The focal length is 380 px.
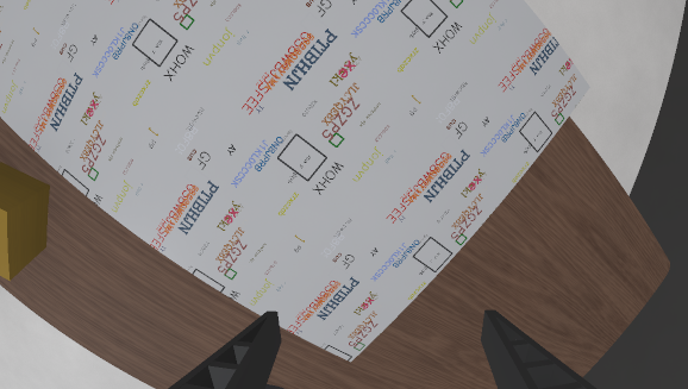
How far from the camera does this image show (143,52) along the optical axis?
14.1 centimetres

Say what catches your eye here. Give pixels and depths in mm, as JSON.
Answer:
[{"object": "block", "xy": [2, 218], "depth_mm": 119}]

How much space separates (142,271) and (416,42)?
17.5cm

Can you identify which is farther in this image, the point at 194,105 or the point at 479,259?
the point at 479,259

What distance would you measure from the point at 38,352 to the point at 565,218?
0.36 m

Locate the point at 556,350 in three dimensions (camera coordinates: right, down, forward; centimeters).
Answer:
(15.8, 12.1, 23.8)

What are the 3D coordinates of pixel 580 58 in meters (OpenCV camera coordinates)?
(0.127, -0.072, 0.166)

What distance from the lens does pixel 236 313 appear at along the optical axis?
0.621 feet

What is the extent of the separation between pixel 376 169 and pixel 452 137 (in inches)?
1.55

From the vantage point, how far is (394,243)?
186 millimetres

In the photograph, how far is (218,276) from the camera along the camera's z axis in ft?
0.59

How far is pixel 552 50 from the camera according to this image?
163mm

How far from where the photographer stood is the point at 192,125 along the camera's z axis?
155 millimetres

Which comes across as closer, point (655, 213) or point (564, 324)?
point (564, 324)

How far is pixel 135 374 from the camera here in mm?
197

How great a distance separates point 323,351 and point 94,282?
5.30 inches

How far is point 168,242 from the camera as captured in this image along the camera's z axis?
17.1 centimetres
